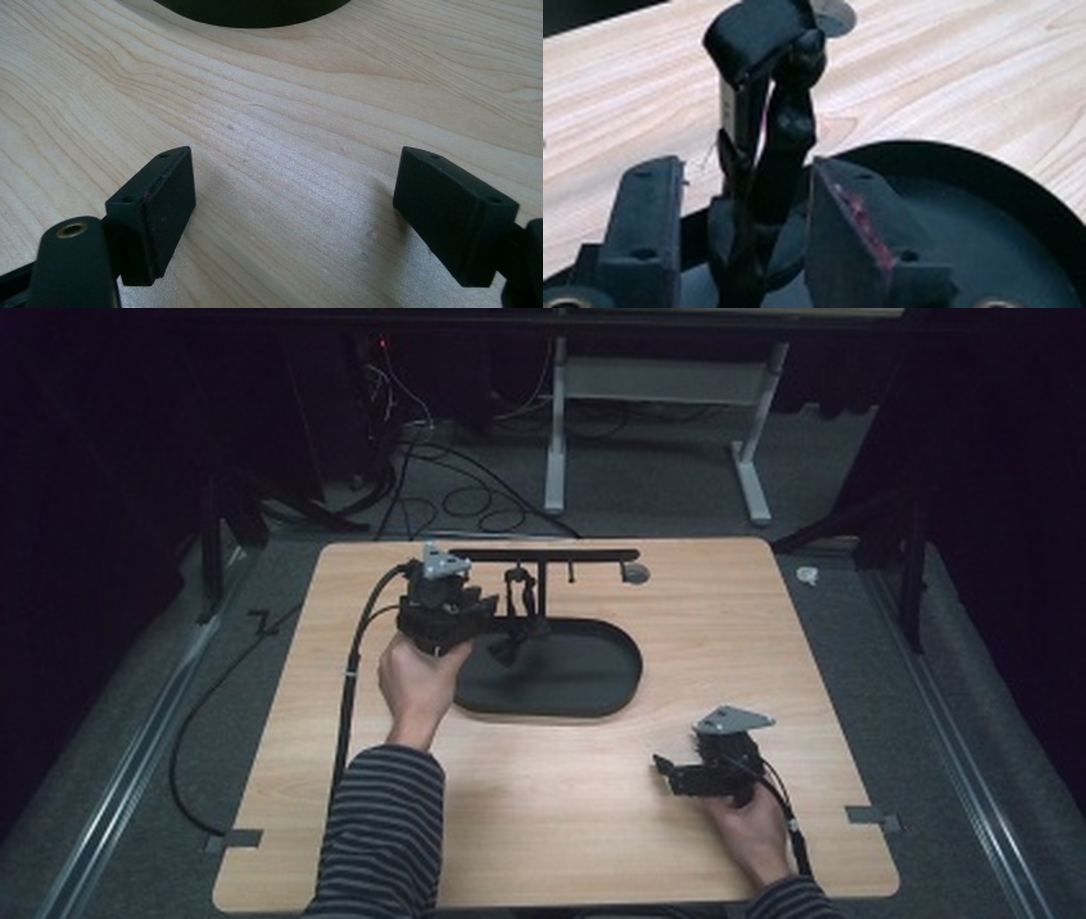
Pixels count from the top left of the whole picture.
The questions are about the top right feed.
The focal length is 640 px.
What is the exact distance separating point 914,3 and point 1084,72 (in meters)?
0.117

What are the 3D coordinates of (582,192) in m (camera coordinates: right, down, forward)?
(-0.122, 0.020, 0.321)

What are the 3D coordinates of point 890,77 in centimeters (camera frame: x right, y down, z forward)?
(4.5, -4.8, 42.0)

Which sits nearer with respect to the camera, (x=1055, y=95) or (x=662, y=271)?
(x=662, y=271)

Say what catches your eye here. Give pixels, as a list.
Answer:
- small silver disc [826, 7]

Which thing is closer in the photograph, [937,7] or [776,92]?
[776,92]

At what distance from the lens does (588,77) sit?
0.376 metres

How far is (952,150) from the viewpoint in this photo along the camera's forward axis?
13.50 inches

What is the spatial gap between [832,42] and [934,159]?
0.125m

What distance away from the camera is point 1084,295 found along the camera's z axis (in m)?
0.328

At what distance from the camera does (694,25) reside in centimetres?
42.5

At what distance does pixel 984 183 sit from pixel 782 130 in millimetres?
202

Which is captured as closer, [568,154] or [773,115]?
[773,115]

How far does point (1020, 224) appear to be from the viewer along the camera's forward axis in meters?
0.352

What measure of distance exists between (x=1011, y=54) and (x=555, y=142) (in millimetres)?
299

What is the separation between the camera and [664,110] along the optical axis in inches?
14.52

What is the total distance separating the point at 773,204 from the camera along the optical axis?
0.199 metres

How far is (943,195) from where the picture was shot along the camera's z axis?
14.08 inches
